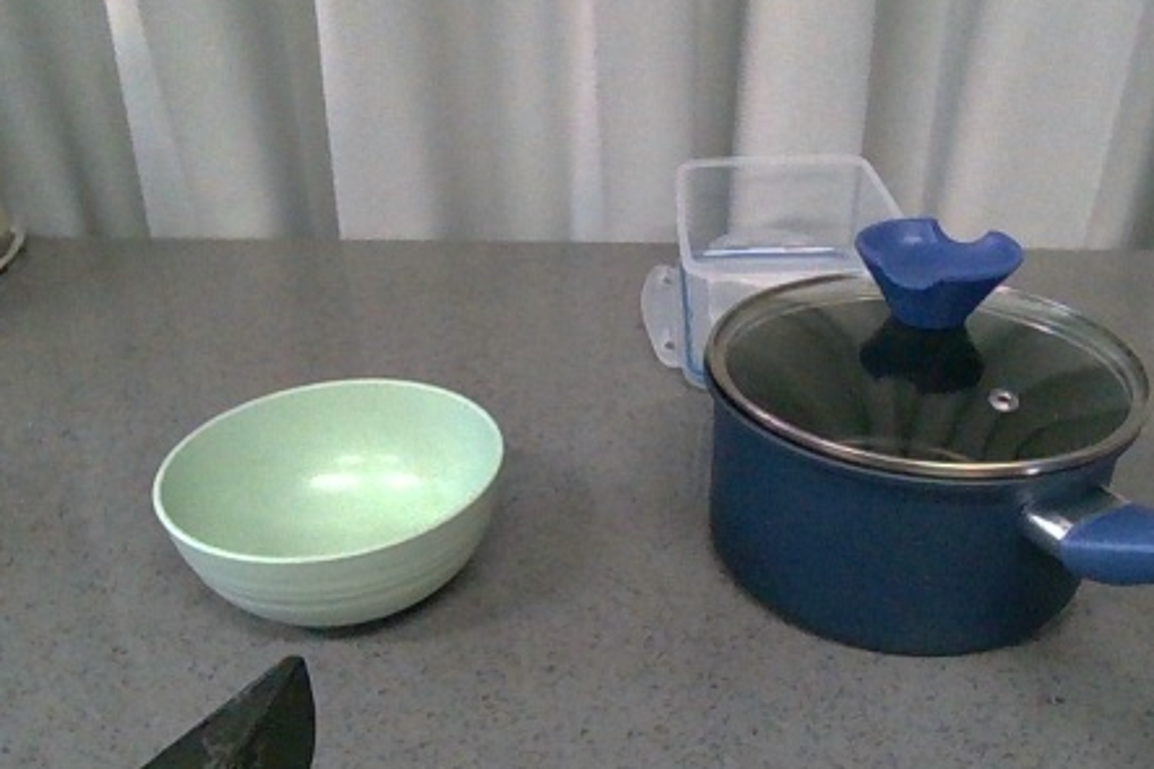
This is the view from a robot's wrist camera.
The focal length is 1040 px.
**Question:** I'd like to know the width of the green bowl at (329, 501). Tell me briefly.
**Answer:** Roughly 12.6 cm.

